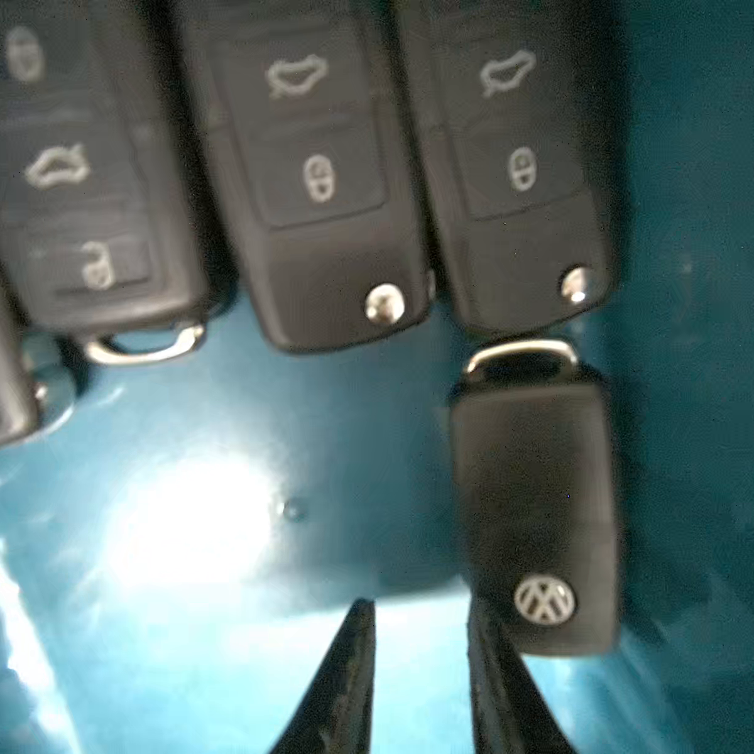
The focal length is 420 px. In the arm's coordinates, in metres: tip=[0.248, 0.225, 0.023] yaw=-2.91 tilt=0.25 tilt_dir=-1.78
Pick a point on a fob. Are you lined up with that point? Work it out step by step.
Fob: pixel (531, 438)
Going straight down, the gripper lands at: (425, 583)
Offset right in the image ~ 0.018 m
Offset up in the image ~ 0.042 m
Image right, in the arm's axes = (cos(yaw), sin(yaw)) = (cos(-2.91), sin(-2.91)) = (-0.973, -0.230)
Image up, in the arm's axes = (-sin(yaw), cos(yaw)) = (0.230, -0.973)
Move = offset right * image right + offset up * image up = 0.018 * (-0.973, -0.230) + 0.042 * (0.230, -0.973) = (-0.008, -0.045) m
Target = tip + move = (0.248, 0.225) + (-0.008, -0.045) = (0.240, 0.180) m
Distance to move = sqrt((-0.008)**2 + (-0.045)**2) = 0.046 m
Lined up (within 0.02 m)? 0.046 >= 0.02, so no
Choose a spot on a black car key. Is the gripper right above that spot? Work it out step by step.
Black car key: pixel (293, 85)
Going straight down, the gripper lands at: (425, 583)
Offset right in the image ~ -0.023 m
Offset up in the image ~ 0.096 m
Image right, in the arm's axes = (cos(yaw), sin(yaw)) = (cos(-2.91), sin(-2.91)) = (-0.973, -0.230)
Image up, in the arm's axes = (-sin(yaw), cos(yaw)) = (0.230, -0.973)
Move = offset right * image right + offset up * image up = -0.023 * (-0.973, -0.230) + 0.096 * (0.230, -0.973) = (0.044, -0.088) m
Target = tip + move = (0.248, 0.225) + (0.044, -0.088) = (0.292, 0.137) m
Distance to move = sqrt(0.044**2 + (-0.088)**2) = 0.098 m
Lined up (within 0.02 m)? 0.098 >= 0.02, so no
